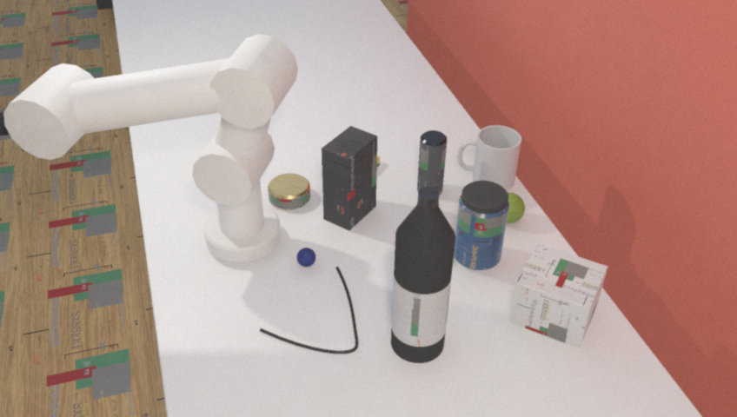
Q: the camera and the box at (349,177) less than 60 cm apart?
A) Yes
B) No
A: B) No
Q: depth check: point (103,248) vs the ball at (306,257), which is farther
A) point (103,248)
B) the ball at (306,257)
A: A) point (103,248)
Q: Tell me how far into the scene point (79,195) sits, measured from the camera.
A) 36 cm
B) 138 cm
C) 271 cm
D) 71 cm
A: C) 271 cm
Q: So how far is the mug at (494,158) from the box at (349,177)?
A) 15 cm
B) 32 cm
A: B) 32 cm
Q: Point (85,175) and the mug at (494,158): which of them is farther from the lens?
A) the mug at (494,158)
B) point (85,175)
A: B) point (85,175)
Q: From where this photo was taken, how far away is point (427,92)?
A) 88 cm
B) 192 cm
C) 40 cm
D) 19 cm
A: B) 192 cm
